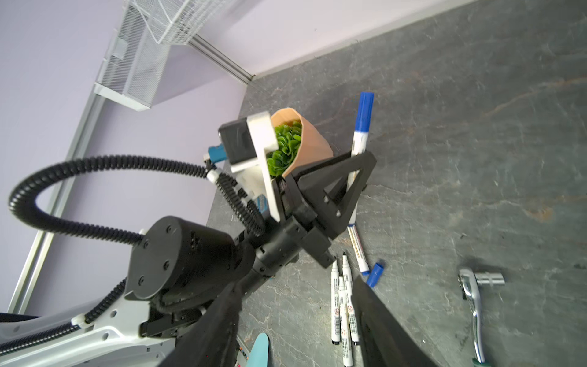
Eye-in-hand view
Please identify which of pixel (531, 313) and pixel (256, 331) is nearest the camera.
=> pixel (531, 313)
What depth would a depth sensor at the camera report for pixel (112, 314)? Answer in centimetres.
=> 21.4 centimeters
Can you tell how far pixel (473, 164) is from the camera? Answer in centimetres.
=> 27.8 centimeters
Seen from the camera, which is farther off, pixel (239, 177) or pixel (416, 244)?
=> pixel (416, 244)
